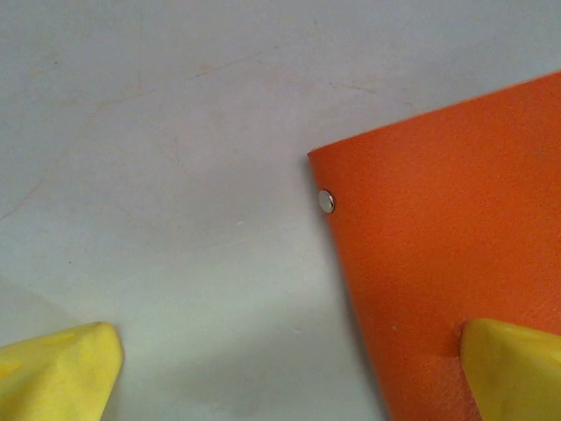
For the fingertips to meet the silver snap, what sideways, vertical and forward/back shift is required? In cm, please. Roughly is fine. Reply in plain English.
From the current fingertip position, the silver snap is reached by moving 1 centimetre right, 4 centimetres up and 1 centimetre forward.
